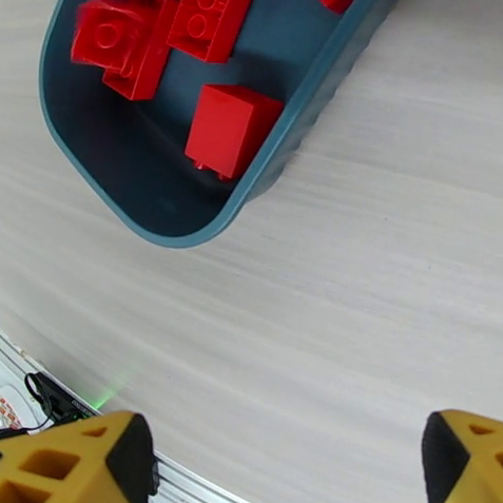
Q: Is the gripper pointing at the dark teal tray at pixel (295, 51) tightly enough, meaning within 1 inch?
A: no
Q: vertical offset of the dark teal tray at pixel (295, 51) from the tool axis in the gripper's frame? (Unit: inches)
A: 2.4 inches up
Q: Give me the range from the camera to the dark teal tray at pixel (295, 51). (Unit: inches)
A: 8.5 inches
